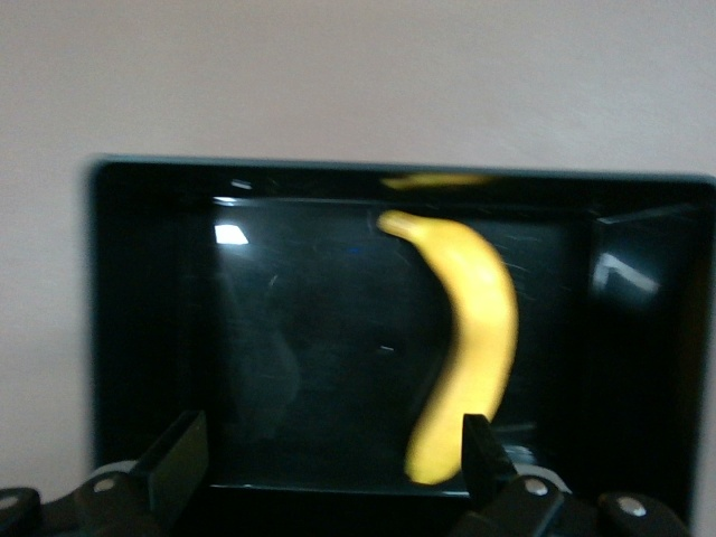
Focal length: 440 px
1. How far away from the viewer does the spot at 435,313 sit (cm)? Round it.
31 centimetres
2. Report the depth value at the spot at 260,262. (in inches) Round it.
12 inches
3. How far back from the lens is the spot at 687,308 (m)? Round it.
0.24 metres
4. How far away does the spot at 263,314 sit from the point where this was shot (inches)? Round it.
12 inches
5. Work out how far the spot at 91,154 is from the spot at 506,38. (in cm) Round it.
31 centimetres
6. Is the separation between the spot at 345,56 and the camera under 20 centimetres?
No
